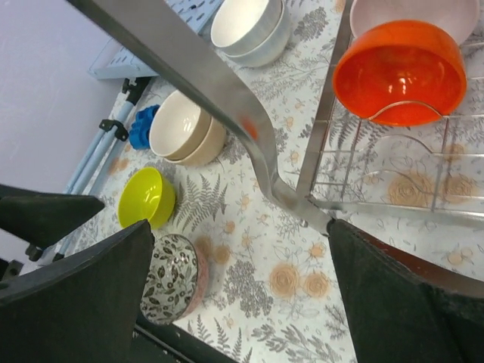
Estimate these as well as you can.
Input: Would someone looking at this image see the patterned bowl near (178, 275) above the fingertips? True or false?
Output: false
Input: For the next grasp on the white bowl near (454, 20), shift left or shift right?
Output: right
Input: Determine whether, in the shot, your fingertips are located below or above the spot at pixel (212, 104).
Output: below
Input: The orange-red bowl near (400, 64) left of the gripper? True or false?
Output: false
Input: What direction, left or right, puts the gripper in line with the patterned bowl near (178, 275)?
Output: left
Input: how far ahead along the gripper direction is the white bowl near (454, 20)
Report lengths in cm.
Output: 23.1 cm
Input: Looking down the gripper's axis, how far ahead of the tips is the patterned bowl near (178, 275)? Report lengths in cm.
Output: 12.6 cm
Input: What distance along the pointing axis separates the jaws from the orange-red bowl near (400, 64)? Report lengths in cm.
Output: 19.6 cm
